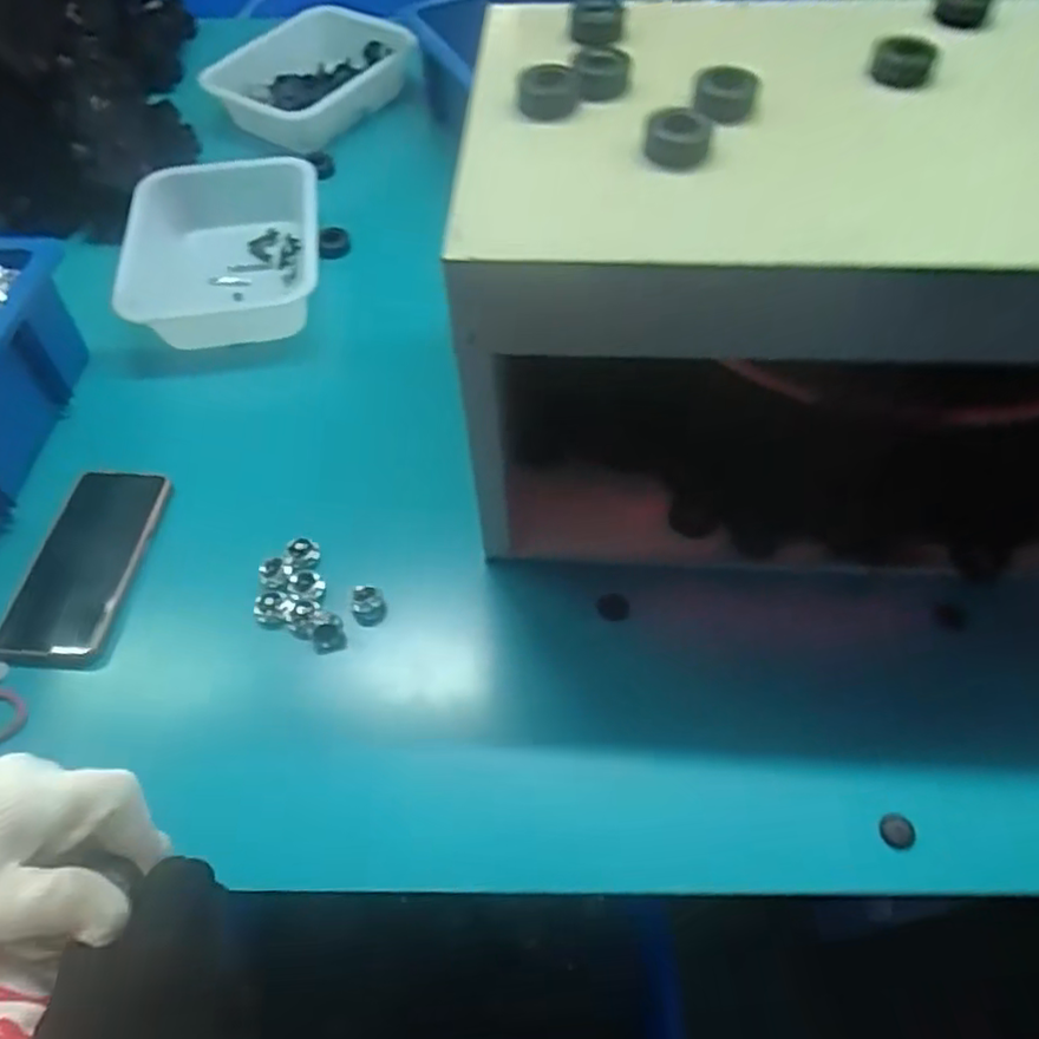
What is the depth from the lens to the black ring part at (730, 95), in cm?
45.9
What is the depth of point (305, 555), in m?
0.568
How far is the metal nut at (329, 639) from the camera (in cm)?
53.3
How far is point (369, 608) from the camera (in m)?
0.539
